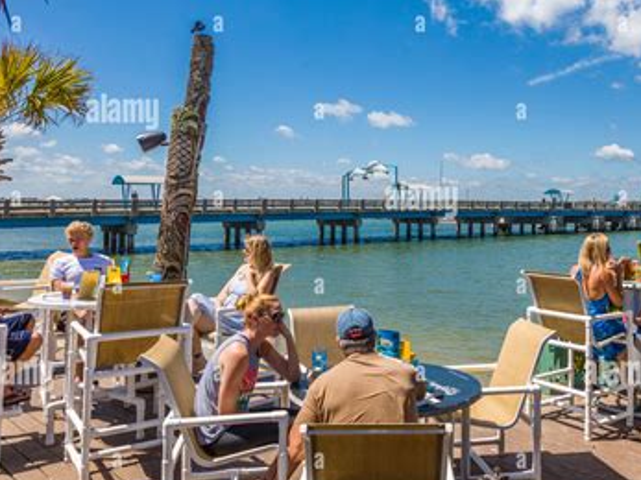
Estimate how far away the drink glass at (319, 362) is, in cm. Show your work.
Edge pixels: (316, 349), (317, 376)
Physical size ≈ 13.0 cm
Size in the image = √((317 − 316)² + (376 − 349)²) = 27 px
Focal length ≈ 660 px
Depth = focal length × physical size / size in the image = 660 × 13.0 / 27 = 317.8 cm
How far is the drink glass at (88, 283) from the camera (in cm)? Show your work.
Edge pixels: (94, 270), (85, 299)
Physical size ≈ 20.2 cm
Size in the image = √((94 − 85)² + (299 − 270)²) = 30 px
Depth = focal length × physical size / size in the image = 660 × 20.2 / 30 = 444.4 cm
